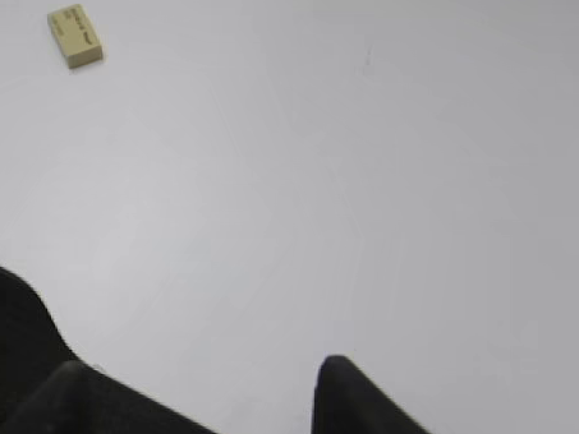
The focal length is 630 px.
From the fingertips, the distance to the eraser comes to 297 mm.
